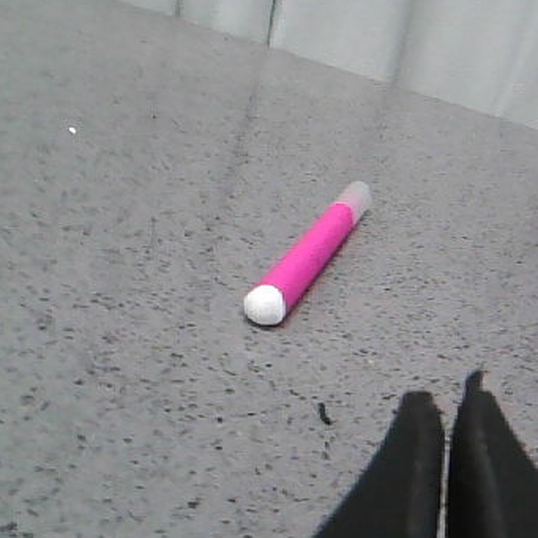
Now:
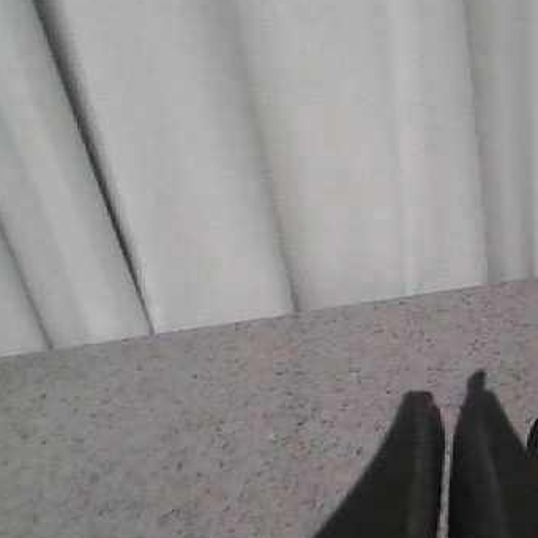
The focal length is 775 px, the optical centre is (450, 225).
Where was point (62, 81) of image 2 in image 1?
out of view
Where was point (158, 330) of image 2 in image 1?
[273, 43]
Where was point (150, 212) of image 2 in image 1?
out of view
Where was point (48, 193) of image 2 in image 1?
out of view
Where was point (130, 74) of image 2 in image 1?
out of view
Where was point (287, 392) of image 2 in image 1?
[376, 114]
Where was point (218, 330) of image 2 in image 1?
[324, 67]
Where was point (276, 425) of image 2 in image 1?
[361, 124]
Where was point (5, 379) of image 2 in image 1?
[135, 15]
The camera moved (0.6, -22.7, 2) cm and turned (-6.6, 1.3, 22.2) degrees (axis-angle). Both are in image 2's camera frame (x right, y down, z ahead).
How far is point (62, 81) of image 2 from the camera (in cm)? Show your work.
In image 1: out of view, so can't triangulate
Estimated depth ≈ 50.8 cm
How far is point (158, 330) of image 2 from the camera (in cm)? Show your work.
In image 1: (273, 43)
Lens distortion: small
Without the rotation = (273, 43) rotated by (6.6, -1.3, -22.2) degrees = (174, 35)
Disparity in y = 35 - 330 = -295 px
Pixels from centre = 35 - 225 = -190 px
Depth = (focal length · move down - pixels from centre · move ahead) / disparity = (775 · (-22.7) - (-190) · 2) / (-295) = (-17592.5 - (-380)) / (-295) = -17212.5 / (-295) = 58.3 cm
